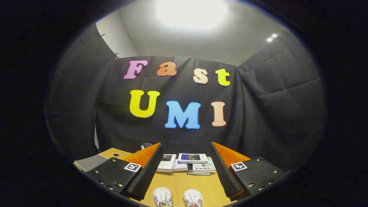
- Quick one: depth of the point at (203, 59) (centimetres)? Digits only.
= 110
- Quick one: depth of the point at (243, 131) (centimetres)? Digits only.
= 88
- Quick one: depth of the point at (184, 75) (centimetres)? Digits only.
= 103
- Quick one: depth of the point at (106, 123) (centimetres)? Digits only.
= 80
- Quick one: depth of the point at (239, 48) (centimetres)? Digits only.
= 151
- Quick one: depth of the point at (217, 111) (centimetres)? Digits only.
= 97
